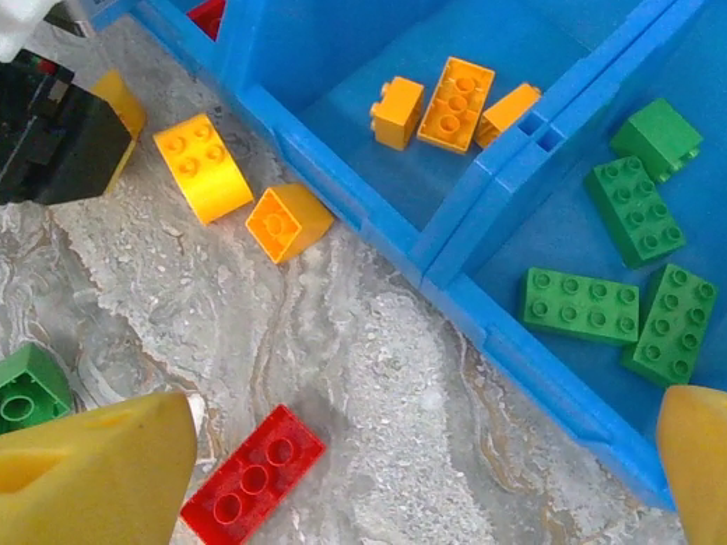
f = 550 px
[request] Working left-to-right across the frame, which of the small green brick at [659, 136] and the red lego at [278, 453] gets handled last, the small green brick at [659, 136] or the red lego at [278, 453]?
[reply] The small green brick
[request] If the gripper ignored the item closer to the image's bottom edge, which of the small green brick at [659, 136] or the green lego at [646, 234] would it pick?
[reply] The small green brick
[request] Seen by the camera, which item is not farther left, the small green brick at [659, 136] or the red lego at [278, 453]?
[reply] The small green brick
